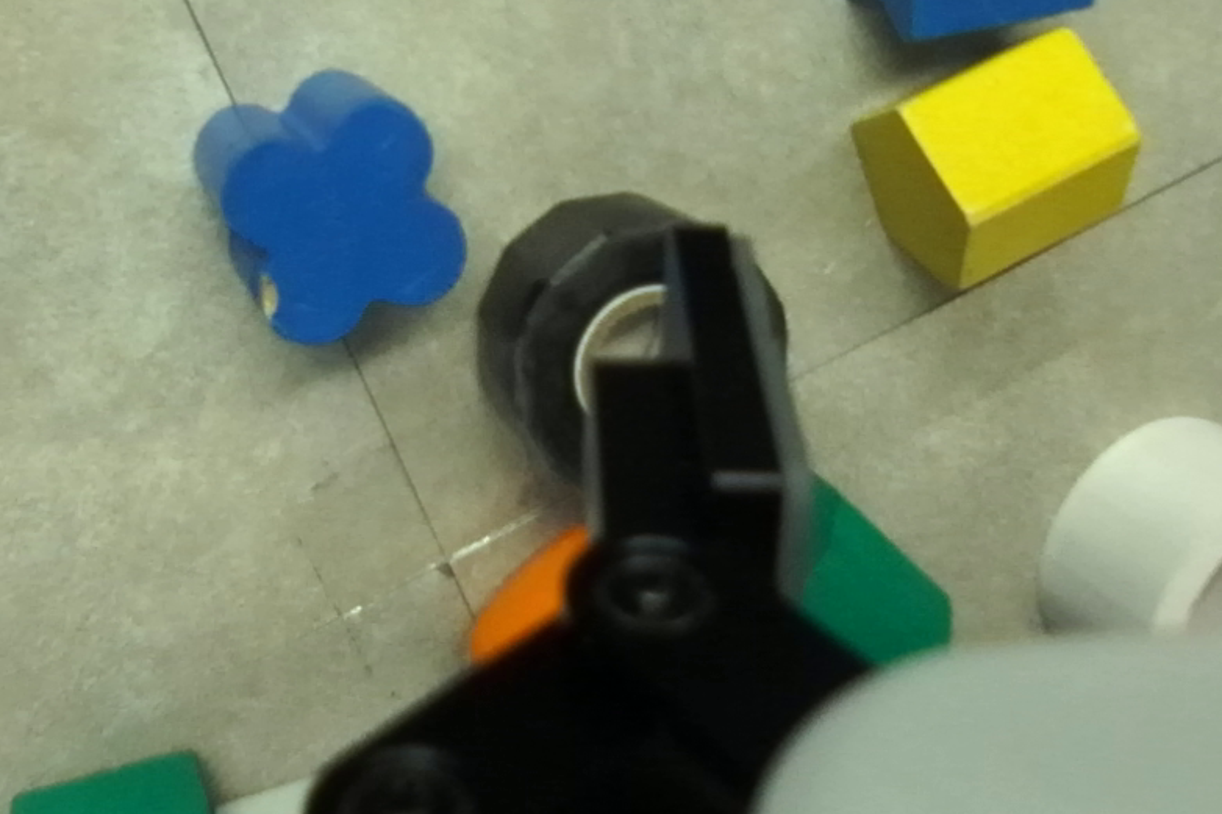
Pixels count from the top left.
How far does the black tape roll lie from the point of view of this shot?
12.1 inches.
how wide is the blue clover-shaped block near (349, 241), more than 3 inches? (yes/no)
No.
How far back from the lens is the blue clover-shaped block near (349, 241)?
11.1 inches.
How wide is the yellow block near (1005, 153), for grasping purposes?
2.0 inches.
